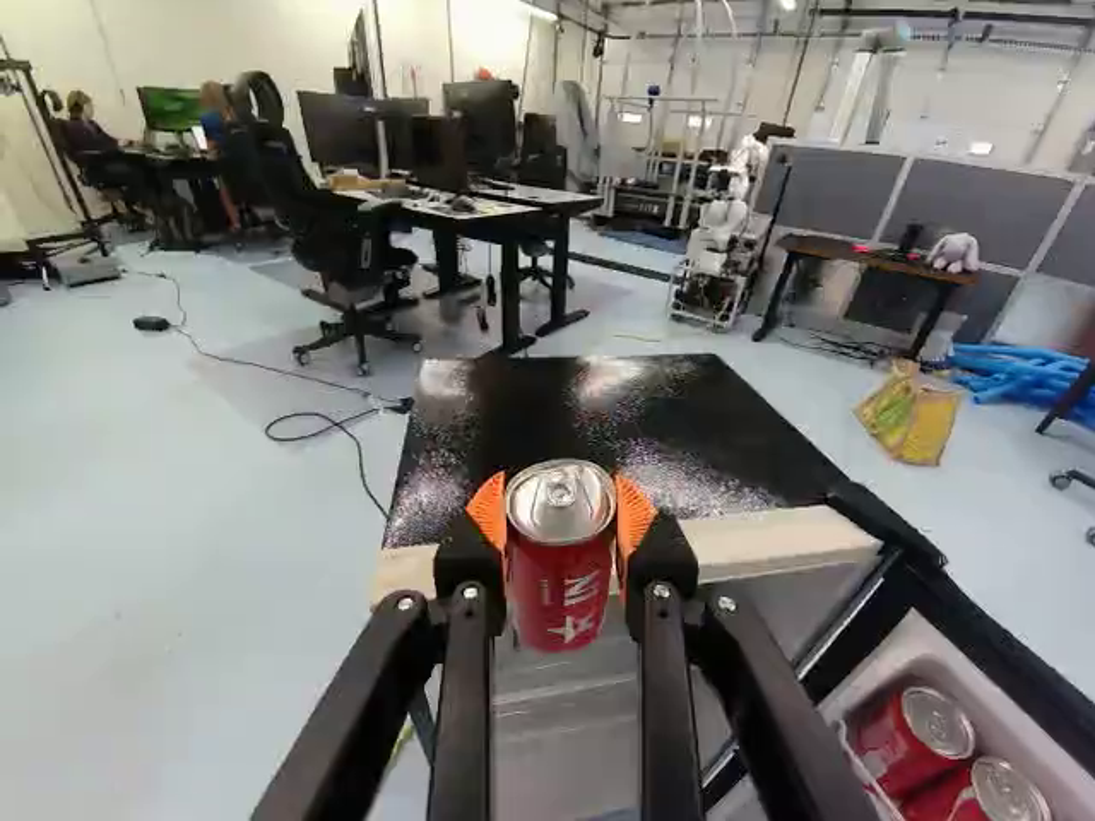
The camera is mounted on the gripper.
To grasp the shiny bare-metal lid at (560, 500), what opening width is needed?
Something like 4.7 cm.
